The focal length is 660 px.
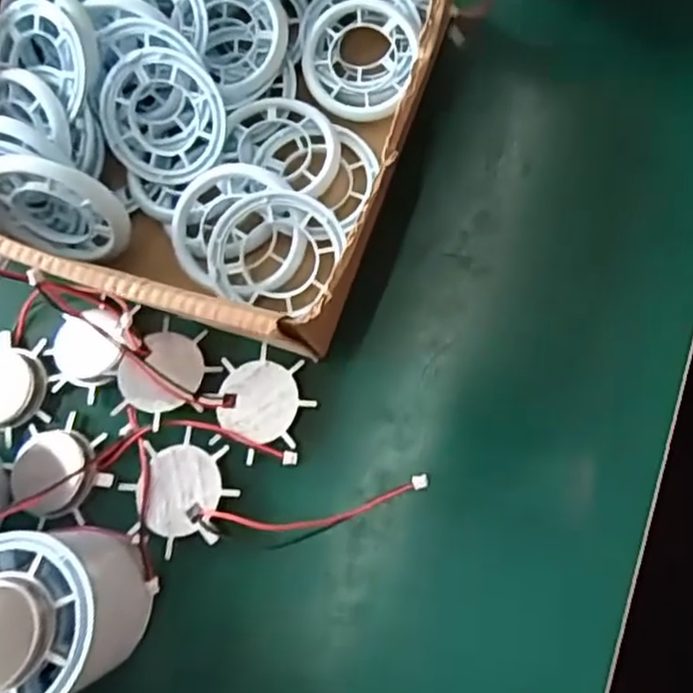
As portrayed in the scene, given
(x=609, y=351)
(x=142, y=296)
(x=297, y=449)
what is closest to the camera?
(x=142, y=296)

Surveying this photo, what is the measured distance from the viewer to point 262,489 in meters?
0.28

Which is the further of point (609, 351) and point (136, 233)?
point (609, 351)

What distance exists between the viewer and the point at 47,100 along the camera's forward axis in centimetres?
28.3

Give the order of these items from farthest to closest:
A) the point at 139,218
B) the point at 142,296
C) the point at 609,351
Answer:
1. the point at 609,351
2. the point at 139,218
3. the point at 142,296

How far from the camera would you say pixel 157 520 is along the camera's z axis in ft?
0.92

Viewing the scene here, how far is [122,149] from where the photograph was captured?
29.9cm

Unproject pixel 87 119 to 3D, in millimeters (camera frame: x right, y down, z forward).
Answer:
(-111, -100, 288)

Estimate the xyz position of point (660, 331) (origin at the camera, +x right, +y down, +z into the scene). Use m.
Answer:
(0.188, -0.010, 0.382)

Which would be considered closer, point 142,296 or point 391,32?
point 142,296

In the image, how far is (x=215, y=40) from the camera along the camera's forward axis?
0.31 metres

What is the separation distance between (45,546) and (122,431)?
6.1 centimetres

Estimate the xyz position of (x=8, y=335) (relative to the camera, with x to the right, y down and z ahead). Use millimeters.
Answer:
(-142, -8, 307)

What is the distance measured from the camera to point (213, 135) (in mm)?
284

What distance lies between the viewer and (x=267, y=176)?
282mm

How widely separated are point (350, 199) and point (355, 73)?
6.3cm

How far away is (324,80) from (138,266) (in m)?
0.12

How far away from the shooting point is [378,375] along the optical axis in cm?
28.8

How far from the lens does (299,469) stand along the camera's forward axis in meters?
0.28

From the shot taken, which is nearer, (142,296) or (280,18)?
(142,296)

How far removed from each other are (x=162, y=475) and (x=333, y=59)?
0.20 metres

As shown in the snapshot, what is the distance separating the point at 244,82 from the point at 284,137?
3.2 cm
